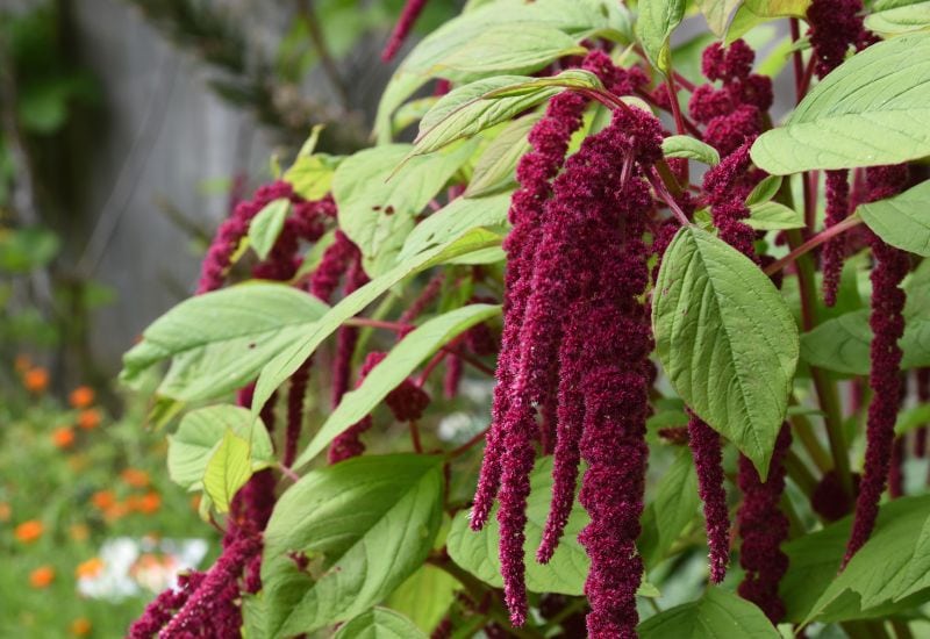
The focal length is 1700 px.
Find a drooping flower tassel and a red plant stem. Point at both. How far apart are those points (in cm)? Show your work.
Drooping flower tassel: pixel (763, 531), depth ≈ 101.6 cm
Red plant stem: pixel (813, 244), depth ≈ 100.2 cm
Offset in the image plane ≈ 17.3 cm
Depth offset = 101.6 - 100.2 = 1.4 cm
Total distance = sqrt(offset in the image plane^2 + depth offset^2) = sqrt(17.3^2 + 1.4^2) = 17.4 cm
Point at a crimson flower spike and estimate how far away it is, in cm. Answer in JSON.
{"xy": [520, 270], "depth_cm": 88.0}
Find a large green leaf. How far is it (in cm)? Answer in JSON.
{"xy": [357, 304], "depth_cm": 95.5}
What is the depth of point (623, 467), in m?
0.843
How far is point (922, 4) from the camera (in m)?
1.012
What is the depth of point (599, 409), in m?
0.844
